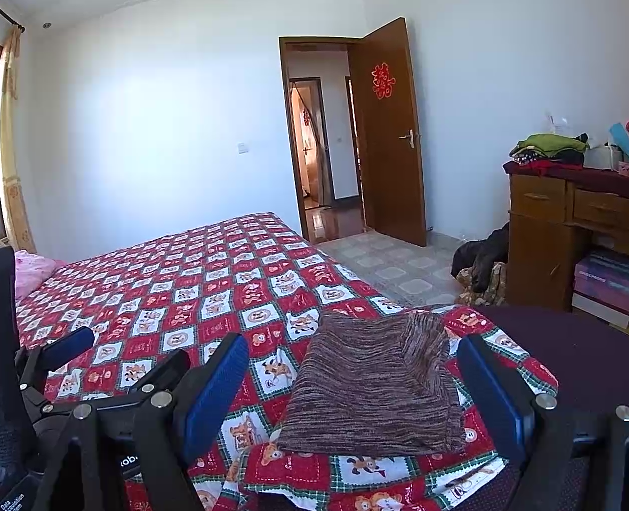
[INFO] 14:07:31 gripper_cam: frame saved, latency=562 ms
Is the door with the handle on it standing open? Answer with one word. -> Yes
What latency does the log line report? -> The log line reports a latency of 562 ms.
Range to pixel 340,18? -> Maybe 96.2 inches.
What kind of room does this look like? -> A bedroom
Is pixel 589,129 farther from the camera than pixel 463,430? -> yep
What depth does the camera see the folded brown knit garment at 374,394 at? -> Maybe 13.6 inches.
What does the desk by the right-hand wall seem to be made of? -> The desk seems to be made of brown wood.
